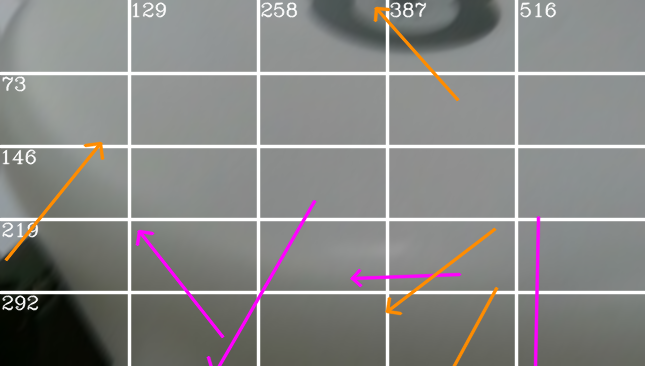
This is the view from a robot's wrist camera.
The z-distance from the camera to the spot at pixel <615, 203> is 5.1 centimetres.
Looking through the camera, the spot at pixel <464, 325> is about 4.8 centimetres away.
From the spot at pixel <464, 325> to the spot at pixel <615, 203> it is 2.0 centimetres.
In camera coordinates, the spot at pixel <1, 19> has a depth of 32.5 centimetres.
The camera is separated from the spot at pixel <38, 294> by 6.9 centimetres.
